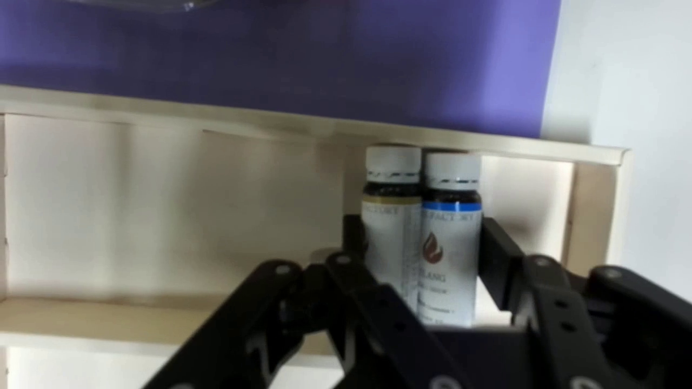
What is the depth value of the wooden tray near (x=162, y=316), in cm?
16.9
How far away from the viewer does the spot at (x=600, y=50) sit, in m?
0.167
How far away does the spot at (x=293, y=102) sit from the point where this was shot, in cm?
16.6
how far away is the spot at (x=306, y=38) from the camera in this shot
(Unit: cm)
16.3
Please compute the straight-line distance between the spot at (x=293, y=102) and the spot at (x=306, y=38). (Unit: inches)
1.1
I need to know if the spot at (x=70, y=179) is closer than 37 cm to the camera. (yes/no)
Yes
